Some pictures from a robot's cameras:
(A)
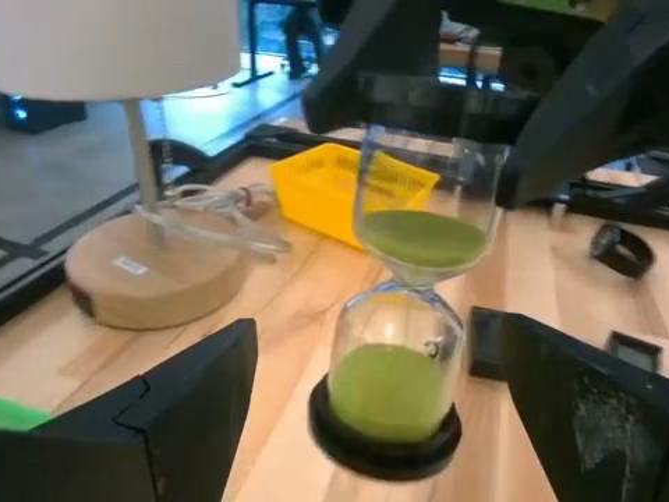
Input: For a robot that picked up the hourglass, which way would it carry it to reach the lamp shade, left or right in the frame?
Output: Left.
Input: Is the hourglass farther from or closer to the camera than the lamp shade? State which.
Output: Closer.
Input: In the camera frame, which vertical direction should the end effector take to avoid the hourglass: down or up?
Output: Up.
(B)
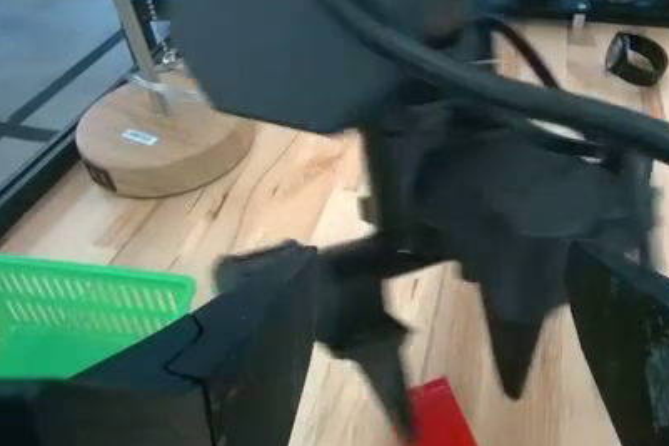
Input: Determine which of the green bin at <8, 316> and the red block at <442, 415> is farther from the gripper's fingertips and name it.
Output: The green bin.
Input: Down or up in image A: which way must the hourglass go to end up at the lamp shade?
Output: Up.
